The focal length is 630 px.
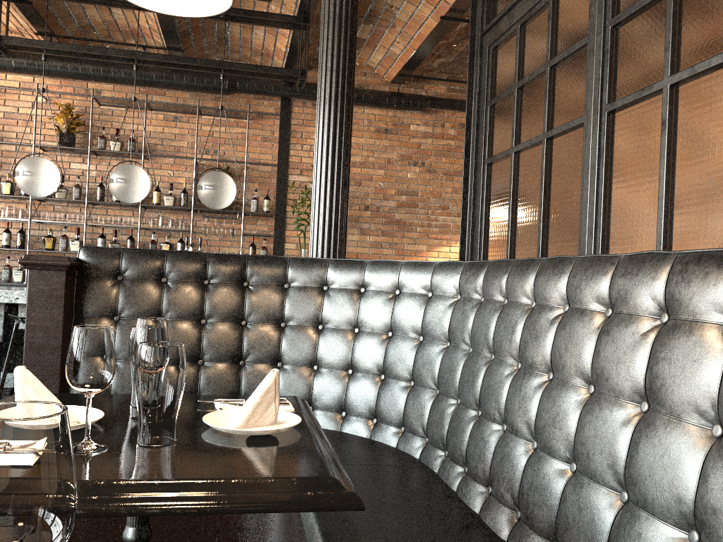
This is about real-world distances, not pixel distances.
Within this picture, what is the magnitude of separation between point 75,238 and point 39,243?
50cm

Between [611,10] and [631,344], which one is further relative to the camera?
[611,10]

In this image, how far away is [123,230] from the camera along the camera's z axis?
7277mm

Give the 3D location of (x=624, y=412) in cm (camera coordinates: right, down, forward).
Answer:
(52, 28, 123)

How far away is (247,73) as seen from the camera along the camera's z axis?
18.6ft

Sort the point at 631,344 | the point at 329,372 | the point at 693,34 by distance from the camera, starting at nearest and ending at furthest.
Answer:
the point at 631,344 → the point at 693,34 → the point at 329,372

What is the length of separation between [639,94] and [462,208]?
153 cm

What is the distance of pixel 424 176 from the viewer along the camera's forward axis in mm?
7580

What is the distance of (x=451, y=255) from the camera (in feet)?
25.1

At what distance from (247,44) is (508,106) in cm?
475

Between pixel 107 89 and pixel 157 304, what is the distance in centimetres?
550

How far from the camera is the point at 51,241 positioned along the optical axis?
6.90 m

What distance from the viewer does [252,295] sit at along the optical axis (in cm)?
276

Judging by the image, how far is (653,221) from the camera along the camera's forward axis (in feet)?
6.40

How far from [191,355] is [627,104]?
194 cm

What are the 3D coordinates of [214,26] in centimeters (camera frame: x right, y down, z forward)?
(-153, -254, 651)

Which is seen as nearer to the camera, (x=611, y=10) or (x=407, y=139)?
(x=611, y=10)

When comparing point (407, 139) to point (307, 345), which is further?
point (407, 139)

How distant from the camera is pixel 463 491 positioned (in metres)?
1.82

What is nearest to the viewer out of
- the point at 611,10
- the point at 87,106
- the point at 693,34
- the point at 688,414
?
the point at 688,414

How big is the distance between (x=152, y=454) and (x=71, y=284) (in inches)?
64.2

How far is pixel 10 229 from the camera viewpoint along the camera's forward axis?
277 inches

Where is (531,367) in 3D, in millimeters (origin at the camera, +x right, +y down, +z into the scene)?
(442, 251, 1629)
